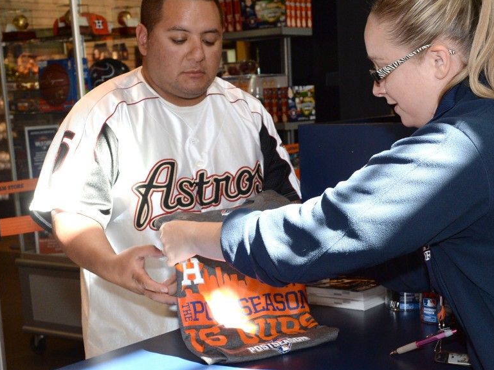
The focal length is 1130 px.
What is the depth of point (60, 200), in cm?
261.4
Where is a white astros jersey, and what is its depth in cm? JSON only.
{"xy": [153, 180], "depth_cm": 276.9}
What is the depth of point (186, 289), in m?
2.387
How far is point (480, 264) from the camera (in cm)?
202.8
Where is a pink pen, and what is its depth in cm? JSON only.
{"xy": [423, 342], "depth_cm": 235.9}
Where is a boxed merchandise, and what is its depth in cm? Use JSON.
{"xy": [346, 293], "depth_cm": 266.0}
